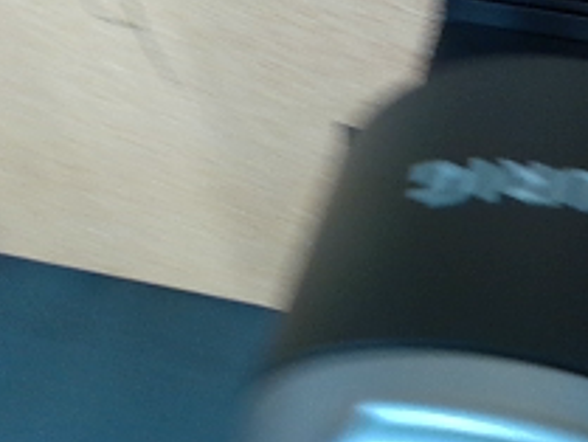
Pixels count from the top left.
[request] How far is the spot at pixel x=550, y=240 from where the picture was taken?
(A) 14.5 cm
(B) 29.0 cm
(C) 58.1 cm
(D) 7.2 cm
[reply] A
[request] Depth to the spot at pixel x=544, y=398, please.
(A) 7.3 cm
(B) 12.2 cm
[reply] B
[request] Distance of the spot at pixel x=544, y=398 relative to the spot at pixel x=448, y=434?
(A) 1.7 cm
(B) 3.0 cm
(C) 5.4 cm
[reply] A
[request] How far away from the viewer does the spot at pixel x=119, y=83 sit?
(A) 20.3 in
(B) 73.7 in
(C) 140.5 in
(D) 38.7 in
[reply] A
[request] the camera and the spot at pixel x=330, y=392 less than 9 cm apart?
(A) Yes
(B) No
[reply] B
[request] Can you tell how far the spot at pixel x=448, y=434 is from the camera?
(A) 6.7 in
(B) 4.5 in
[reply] B
